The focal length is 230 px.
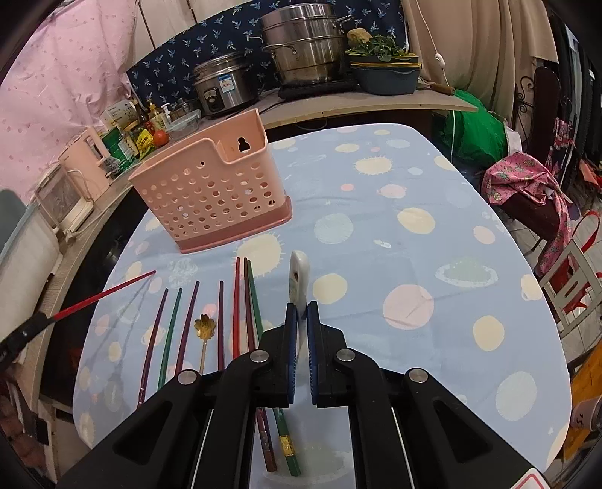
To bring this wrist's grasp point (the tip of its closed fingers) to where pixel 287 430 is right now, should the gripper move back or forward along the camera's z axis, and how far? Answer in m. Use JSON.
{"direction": "forward", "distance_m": 0.020}

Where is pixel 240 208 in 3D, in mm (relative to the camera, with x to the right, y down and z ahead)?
(-79, -56, 286)

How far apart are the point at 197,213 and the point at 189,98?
3.819 ft

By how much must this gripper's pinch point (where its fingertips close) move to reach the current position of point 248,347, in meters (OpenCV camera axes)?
(-0.054, 0.056, 0.081)

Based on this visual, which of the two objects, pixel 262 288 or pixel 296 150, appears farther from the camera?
pixel 296 150

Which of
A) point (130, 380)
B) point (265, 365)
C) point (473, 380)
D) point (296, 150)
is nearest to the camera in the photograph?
point (265, 365)

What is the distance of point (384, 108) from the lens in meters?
0.51

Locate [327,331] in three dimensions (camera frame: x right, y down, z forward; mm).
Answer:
(10, 32, 92)

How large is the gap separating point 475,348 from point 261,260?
249 millimetres

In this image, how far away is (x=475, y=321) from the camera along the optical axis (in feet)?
0.54

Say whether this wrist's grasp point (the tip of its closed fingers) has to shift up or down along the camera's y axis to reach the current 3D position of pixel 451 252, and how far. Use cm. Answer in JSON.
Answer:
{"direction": "up", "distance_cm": 3.6}

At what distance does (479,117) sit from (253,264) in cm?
91.8

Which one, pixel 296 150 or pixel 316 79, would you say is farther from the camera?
pixel 316 79

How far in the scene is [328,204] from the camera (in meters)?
0.31

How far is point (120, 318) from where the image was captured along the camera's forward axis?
0.28 metres

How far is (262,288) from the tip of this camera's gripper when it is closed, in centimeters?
13.1

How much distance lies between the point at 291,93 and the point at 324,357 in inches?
32.81

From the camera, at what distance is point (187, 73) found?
0.83m

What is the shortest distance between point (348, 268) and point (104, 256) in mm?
727

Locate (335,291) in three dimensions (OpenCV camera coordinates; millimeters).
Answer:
(32, 38, 226)

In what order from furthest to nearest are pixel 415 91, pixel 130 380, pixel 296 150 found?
pixel 415 91
pixel 296 150
pixel 130 380

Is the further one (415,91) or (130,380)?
(415,91)

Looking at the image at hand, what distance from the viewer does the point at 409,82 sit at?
20.64 inches

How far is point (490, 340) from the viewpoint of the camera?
5.80 inches

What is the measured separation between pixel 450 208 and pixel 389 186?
0.10m

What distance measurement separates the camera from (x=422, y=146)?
37.8 cm

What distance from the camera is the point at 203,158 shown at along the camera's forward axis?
0.748 ft
